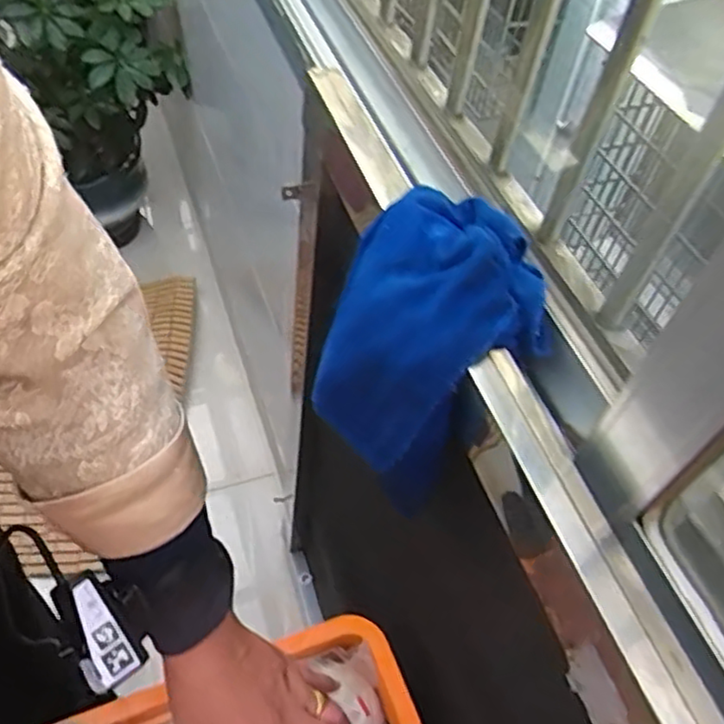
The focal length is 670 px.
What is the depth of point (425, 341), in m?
0.367
